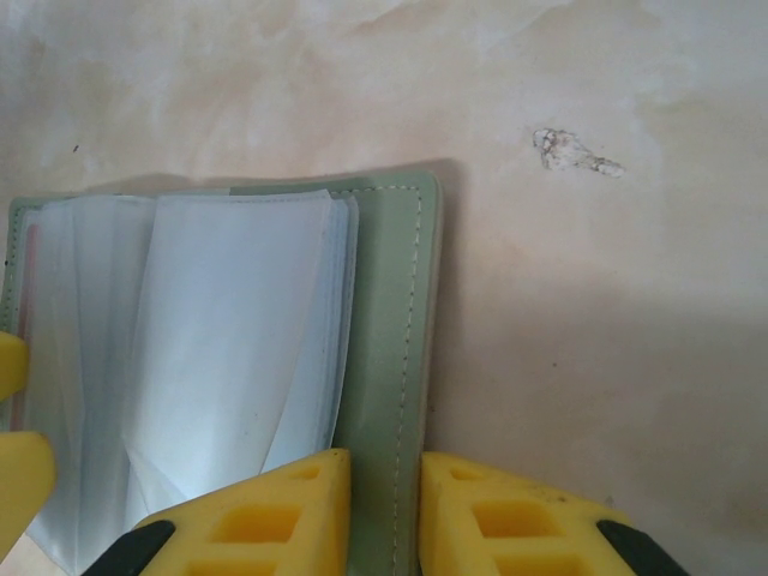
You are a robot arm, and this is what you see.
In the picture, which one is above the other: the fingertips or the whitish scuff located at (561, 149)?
The whitish scuff located at (561, 149) appears above the fingertips in the picture.
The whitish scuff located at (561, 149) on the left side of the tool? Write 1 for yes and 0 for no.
0
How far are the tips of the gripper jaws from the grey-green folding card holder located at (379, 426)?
0.4 inches in a straight line.
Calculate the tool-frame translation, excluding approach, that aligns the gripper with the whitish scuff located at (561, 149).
Go 1.2 inches to the right and 2.3 inches up.
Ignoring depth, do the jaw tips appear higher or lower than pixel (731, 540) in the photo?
In the photo, the jaw tips appear higher than pixel (731, 540).
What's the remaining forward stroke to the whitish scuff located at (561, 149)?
Still 0.7 inches.
